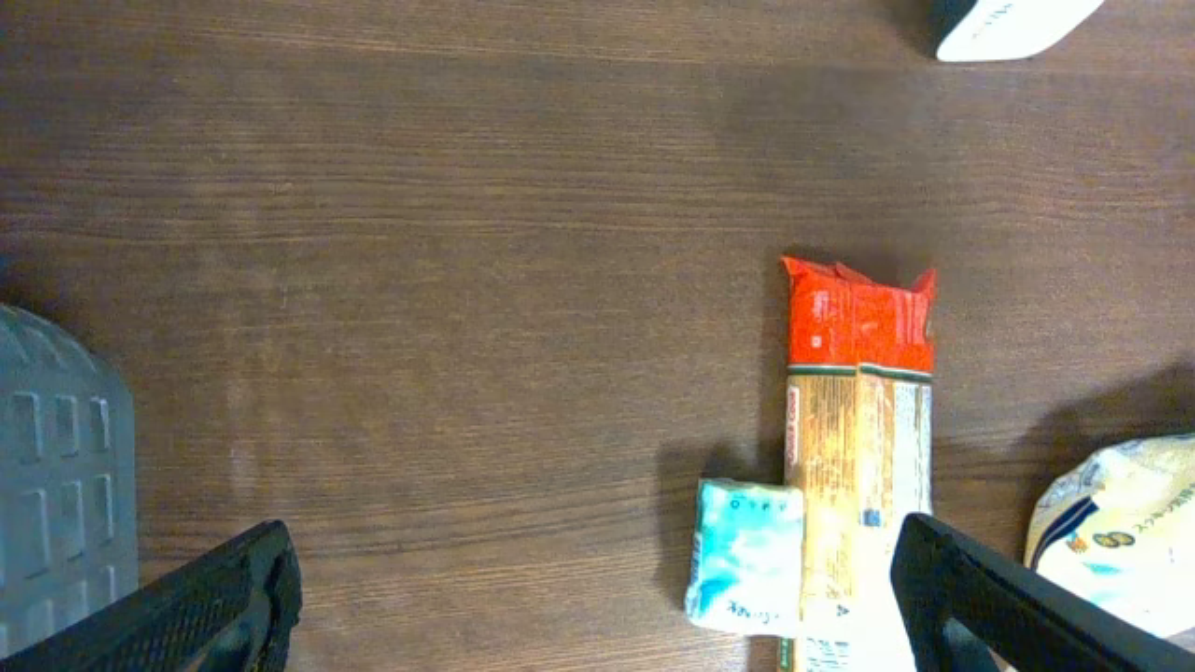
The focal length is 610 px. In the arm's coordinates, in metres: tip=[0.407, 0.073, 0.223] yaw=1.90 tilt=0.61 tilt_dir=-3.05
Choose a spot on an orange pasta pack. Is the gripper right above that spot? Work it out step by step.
Orange pasta pack: pixel (861, 344)
Going straight down, the gripper lands at: (526, 456)
Offset right in the image ≈ 0.179 m
Offset up in the image ≈ 0.062 m
Image right, in the arm's axes = (cos(yaw), sin(yaw)) = (cos(1.90), sin(1.90)) = (-0.323, 0.946)
Image up, in the arm's axes = (-sin(yaw), cos(yaw)) = (-0.946, -0.323)
Move = offset right × image right + offset up × image up = 0.179 × (-0.323, 0.946) + 0.062 × (-0.946, -0.323) = (-0.116, 0.149) m
New position = tip + move = (0.407, 0.073) + (-0.116, 0.149) = (0.291, 0.222) m
Length of the move = √((-0.116)² + 0.149²) = 0.189 m
Lined up (within 0.02 m)? 0.189 ≥ 0.02, so no
